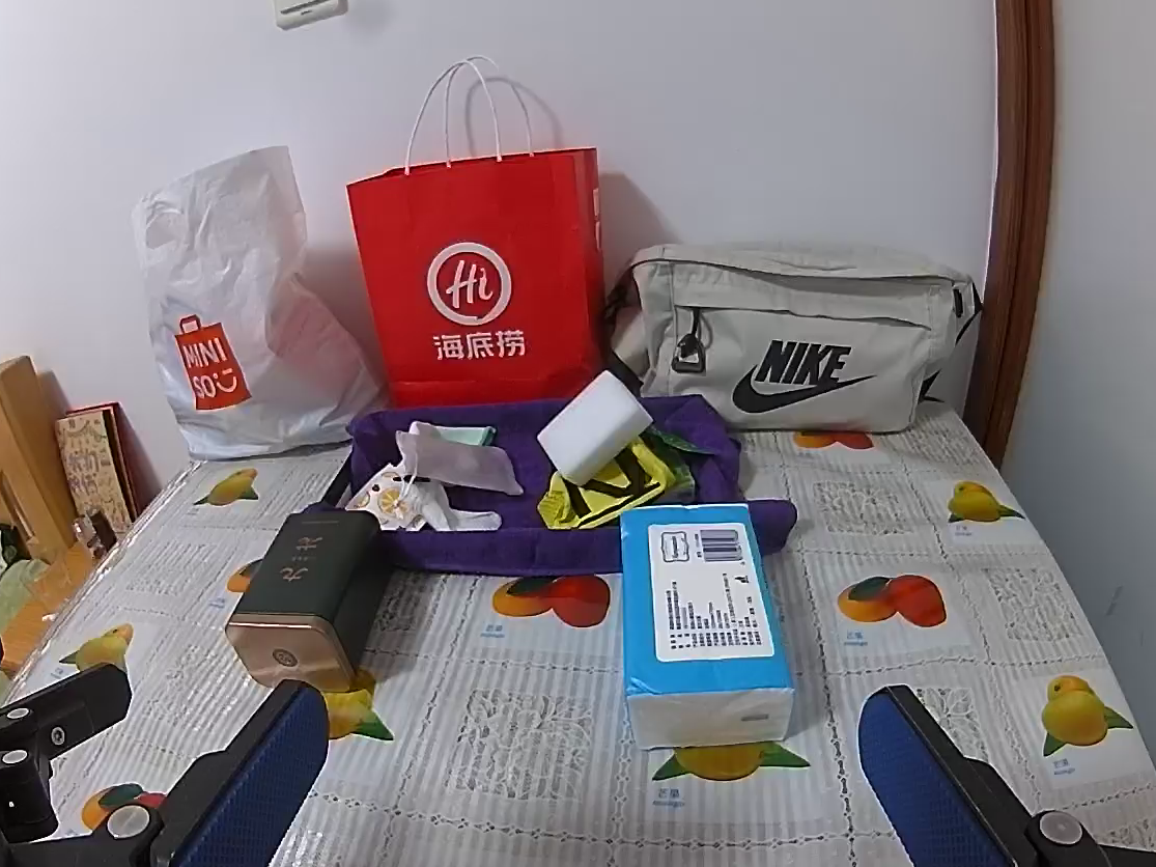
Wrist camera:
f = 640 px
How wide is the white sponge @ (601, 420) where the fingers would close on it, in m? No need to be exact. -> 0.06 m
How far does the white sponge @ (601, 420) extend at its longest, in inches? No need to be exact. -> 3 in
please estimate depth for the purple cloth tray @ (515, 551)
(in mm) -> 462 mm
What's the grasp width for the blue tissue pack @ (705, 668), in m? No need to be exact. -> 0.09 m
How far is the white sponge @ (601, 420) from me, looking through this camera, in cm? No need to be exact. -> 49 cm
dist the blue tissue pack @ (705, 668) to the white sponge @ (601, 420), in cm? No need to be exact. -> 23 cm
